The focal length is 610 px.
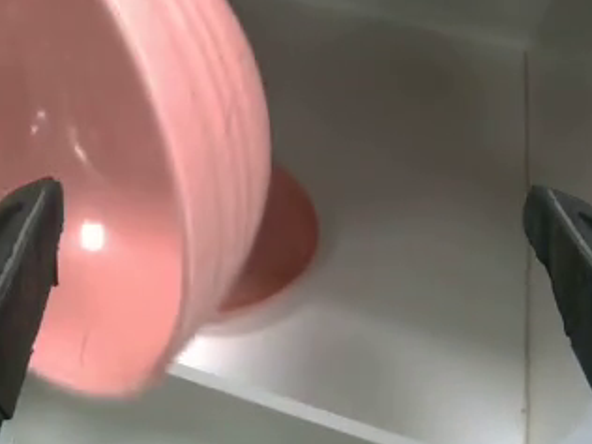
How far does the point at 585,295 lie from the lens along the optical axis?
4.28 inches

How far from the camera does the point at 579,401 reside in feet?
1.076

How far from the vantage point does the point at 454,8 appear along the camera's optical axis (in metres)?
0.681

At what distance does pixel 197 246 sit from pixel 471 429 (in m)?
0.307

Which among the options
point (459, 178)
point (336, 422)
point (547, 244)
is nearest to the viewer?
point (547, 244)

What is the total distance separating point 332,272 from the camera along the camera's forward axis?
0.460 metres

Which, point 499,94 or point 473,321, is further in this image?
point 499,94

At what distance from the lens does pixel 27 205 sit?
0.110 metres

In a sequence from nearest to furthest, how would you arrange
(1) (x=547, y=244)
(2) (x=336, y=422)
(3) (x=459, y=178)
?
(1) (x=547, y=244) < (2) (x=336, y=422) < (3) (x=459, y=178)

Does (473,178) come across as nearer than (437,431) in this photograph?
No

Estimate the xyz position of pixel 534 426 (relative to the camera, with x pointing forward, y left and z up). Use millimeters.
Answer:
(381, -142, -123)

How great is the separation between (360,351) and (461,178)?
22.3 cm

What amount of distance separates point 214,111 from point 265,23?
1.893 feet

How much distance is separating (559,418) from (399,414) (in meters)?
0.090

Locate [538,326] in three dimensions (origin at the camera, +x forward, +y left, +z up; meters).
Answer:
(0.419, -0.159, -0.069)

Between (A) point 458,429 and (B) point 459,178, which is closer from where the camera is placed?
(A) point 458,429

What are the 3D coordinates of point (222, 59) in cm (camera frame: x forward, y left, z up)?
(15.4, 1.9, 4.1)

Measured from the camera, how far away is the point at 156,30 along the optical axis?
13.3cm

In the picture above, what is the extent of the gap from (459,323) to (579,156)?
0.141 m

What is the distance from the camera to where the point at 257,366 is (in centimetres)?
39.6

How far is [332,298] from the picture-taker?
443 mm

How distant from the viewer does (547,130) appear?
1.784ft

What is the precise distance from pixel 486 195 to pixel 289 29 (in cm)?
29.8
